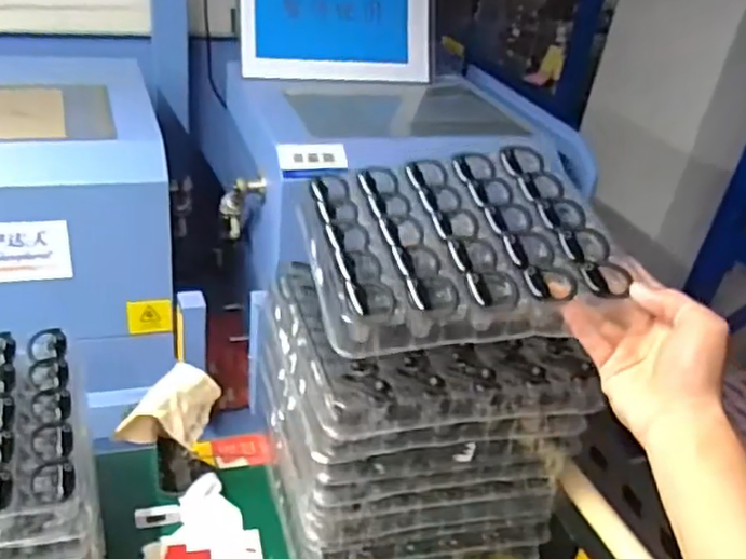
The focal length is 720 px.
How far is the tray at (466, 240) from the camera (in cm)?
63.3
